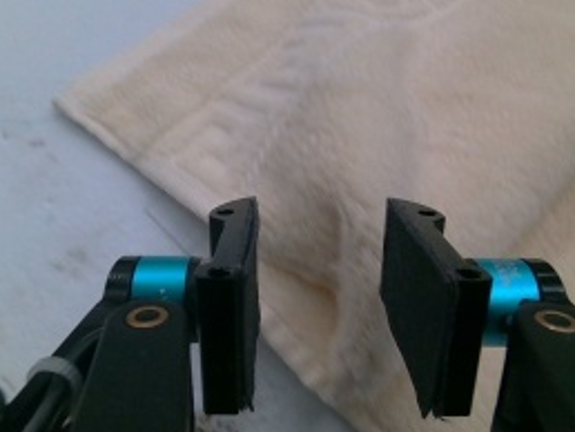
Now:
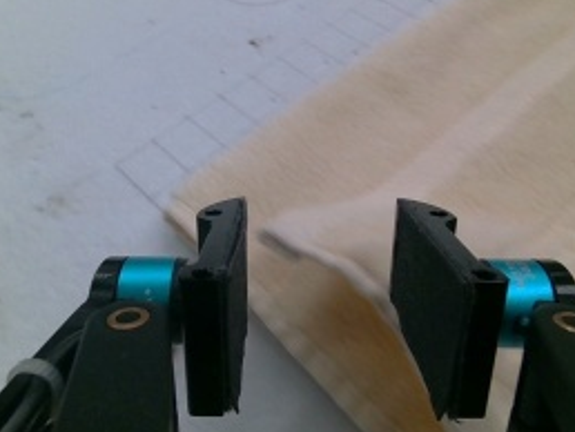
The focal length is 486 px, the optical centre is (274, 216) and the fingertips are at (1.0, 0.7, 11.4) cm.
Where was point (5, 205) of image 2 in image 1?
[17, 262]
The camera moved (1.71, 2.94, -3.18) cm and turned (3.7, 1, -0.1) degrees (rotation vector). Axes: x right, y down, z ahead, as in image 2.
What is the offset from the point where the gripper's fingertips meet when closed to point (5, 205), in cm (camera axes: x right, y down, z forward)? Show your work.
Match in image 1: (17, 262)
Lens distortion: small
Without the rotation = (17, 262) rotated by (-3.7, -1, 0.1) degrees = (4, 294)
Disparity in y = 294 - 205 = 89 px
Pixels from centre = 294 - 216 = 78 px
Depth = (focal length * move down - pixels from centre * move ahead) / disparity = (486 * 2.94 - 78 * (-3.18)) / 89 = (1428.84 - (-248.04)) / 89 = 1676.88 / 89 = 18.8 cm
Right of the camera = (x - centre x) * depth / focal length = (5 - 274) * 18.8 / 486 = -10.4 cm
Down from the camera = (y - centre y) * depth / focal length = (205 - 216) * 18.8 / 486 = -0.4 cm
From the fingertips = (right, down, depth) - fingertips = (-10.4, -0.4, 18.8) - (1.0, 0.7, 11.4) = (-11.4, -1.1, 7.4) cm
Between the fingers? no
